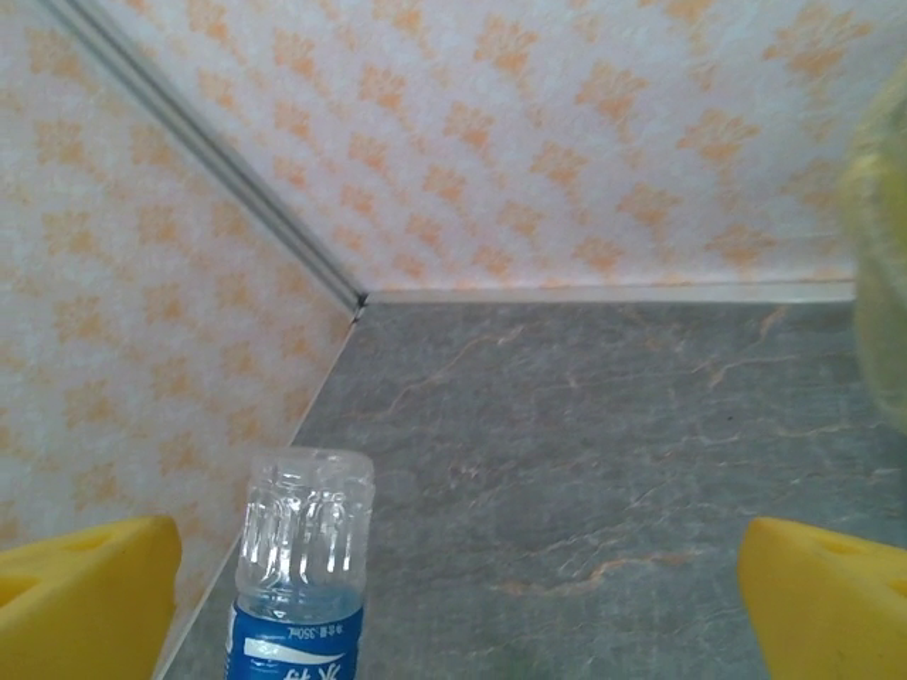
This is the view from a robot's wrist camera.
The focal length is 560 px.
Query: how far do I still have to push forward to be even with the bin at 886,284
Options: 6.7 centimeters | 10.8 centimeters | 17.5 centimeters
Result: 10.8 centimeters
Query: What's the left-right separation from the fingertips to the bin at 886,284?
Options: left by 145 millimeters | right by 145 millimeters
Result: right by 145 millimeters
